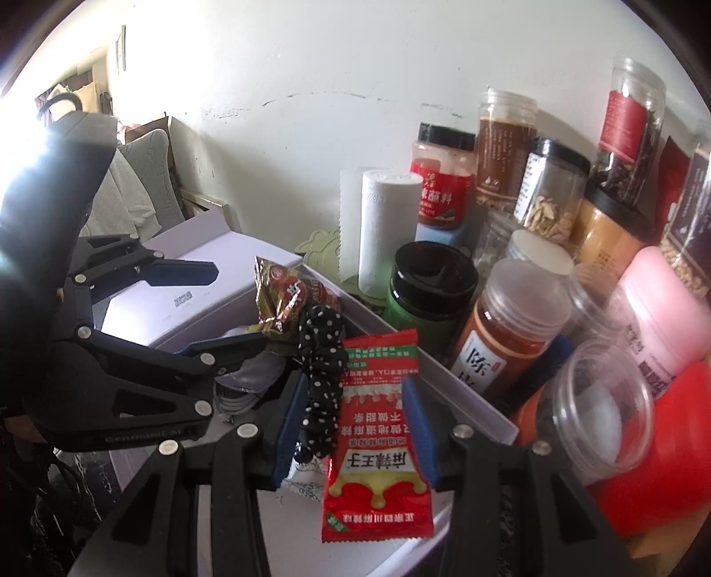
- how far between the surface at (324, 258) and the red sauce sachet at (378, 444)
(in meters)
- Measured point to point, the surface at (324, 258) and the red sauce sachet at (378, 444) are 0.251 m apart.
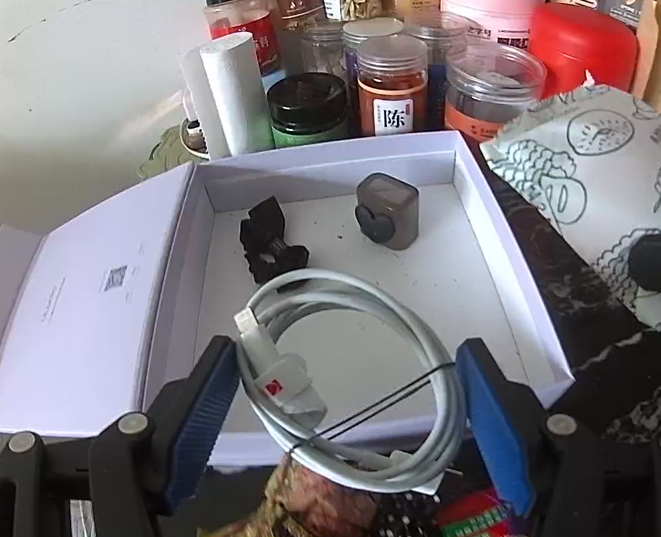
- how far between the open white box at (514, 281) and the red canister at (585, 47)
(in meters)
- Measured point to point, the open white box at (514, 281) and the red canister at (585, 47) are 0.199 m apart.
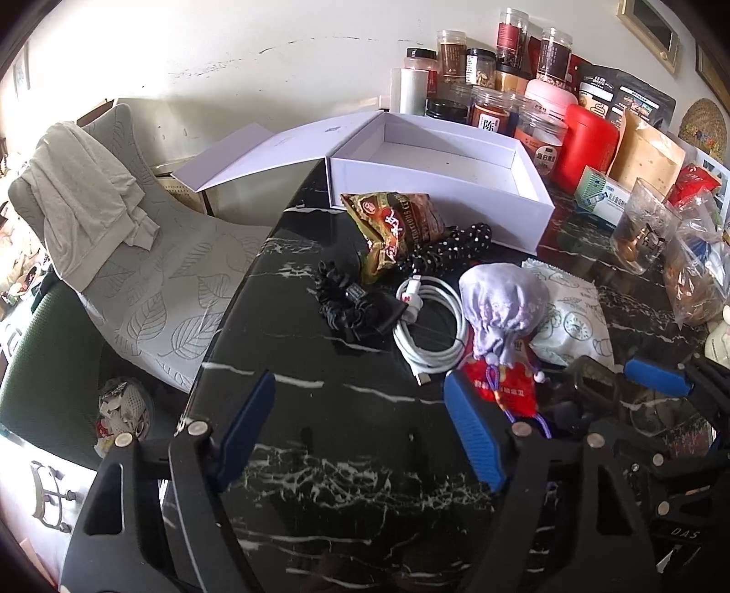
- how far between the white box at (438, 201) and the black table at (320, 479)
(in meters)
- Measured point to point, the white box at (438, 201) and the black table at (320, 479) are 0.243 m apart.
